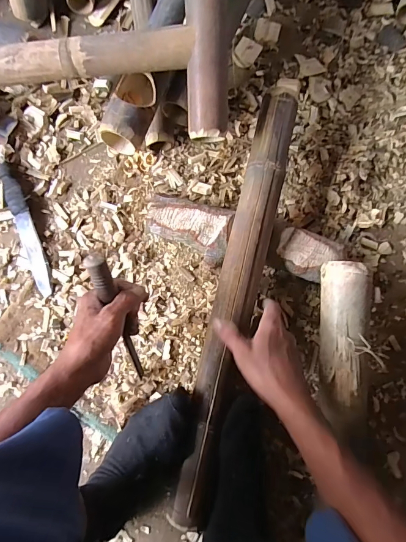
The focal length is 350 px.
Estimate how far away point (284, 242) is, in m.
0.55
